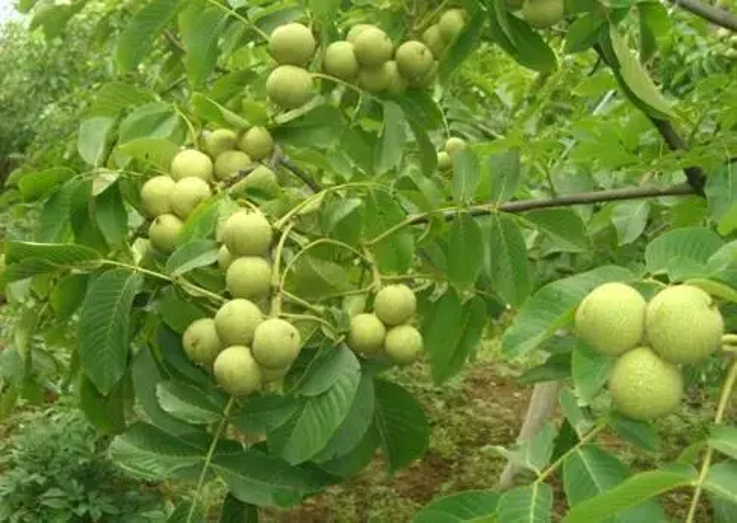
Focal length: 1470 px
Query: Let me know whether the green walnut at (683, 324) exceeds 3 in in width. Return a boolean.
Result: false
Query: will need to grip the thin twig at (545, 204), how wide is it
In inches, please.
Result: approximately 0.3 in
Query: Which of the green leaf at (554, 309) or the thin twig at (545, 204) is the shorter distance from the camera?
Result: the green leaf
